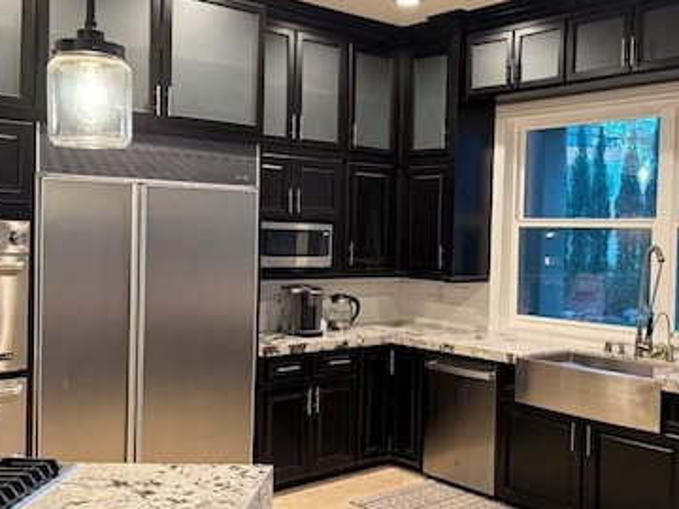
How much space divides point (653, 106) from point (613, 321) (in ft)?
4.09

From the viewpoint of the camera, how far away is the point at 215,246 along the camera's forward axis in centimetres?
416

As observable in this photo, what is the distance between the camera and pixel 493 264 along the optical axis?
16.6 feet

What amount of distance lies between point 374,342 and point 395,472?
83 centimetres

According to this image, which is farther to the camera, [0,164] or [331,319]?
[331,319]

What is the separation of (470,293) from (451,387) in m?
0.85

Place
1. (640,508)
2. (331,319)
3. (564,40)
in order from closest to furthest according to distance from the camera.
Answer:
(640,508) < (564,40) < (331,319)

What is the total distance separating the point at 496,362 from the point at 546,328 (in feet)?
2.27

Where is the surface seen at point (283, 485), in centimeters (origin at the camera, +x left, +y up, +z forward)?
(30, -130, 450)

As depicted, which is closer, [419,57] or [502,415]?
[502,415]

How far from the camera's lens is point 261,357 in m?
4.34

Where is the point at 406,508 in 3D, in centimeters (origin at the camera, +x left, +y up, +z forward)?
(-36, -136, 422)

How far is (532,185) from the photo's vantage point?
4.99 m

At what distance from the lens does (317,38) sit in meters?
4.81

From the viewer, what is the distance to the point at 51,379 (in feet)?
12.0

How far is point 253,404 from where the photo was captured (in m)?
4.31

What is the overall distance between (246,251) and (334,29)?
159cm

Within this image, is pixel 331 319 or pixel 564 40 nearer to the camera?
pixel 564 40

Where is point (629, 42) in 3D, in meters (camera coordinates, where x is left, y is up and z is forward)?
(-1.48, 1.08, 3.85)

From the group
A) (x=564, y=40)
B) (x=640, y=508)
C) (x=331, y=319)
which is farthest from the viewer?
(x=331, y=319)

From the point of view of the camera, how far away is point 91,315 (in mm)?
3755

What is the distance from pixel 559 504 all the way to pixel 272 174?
242 cm

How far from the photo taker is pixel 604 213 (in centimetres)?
453
